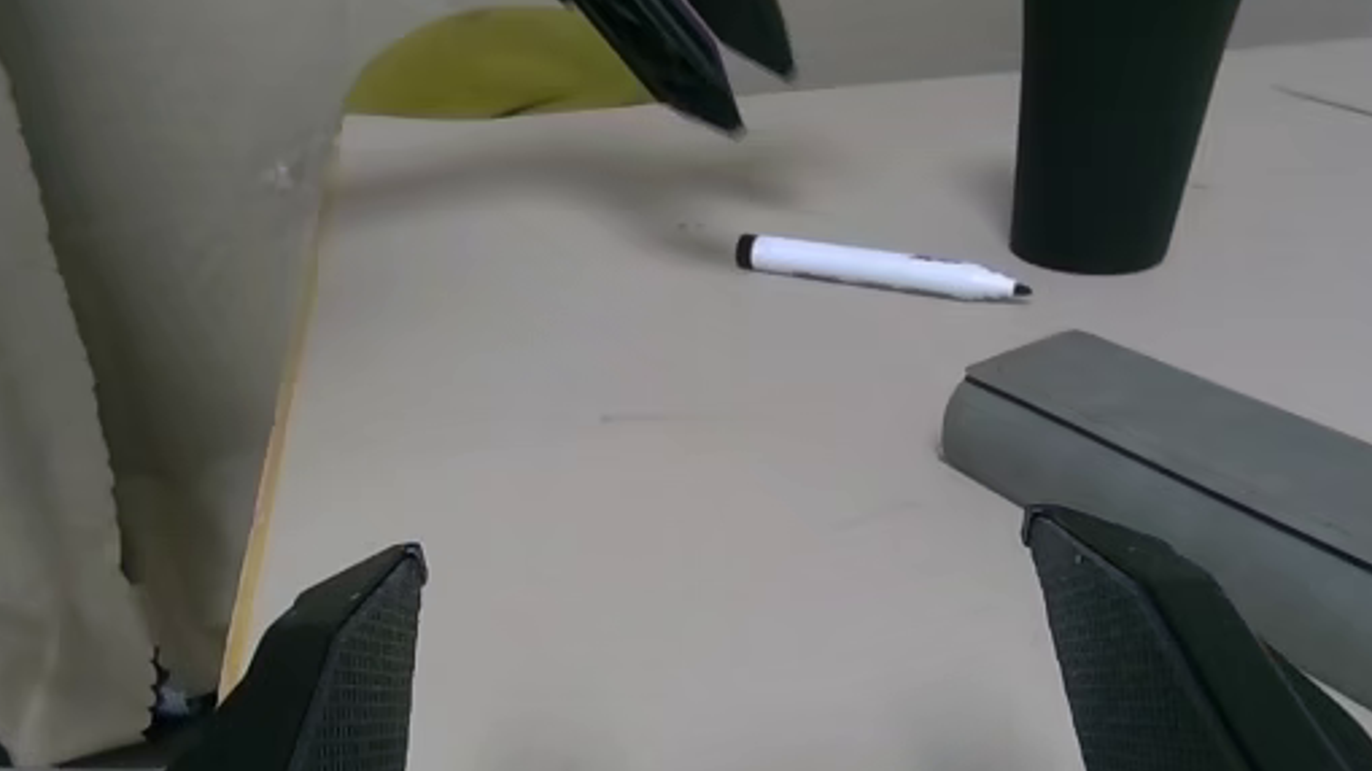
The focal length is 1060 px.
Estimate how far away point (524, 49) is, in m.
0.872
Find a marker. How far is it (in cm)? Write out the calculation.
Location: (960, 281)
Edges: (740, 249), (1031, 290)
Size in the image = √((1031 - 740)² + (290 - 249)²) = 294 px
Real size ≈ 11.0 cm
Depth = focal length · real size / size in the image = 1060 · 11.0 / 294 = 39.7 cm
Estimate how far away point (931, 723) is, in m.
0.210
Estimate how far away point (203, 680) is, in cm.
117.3
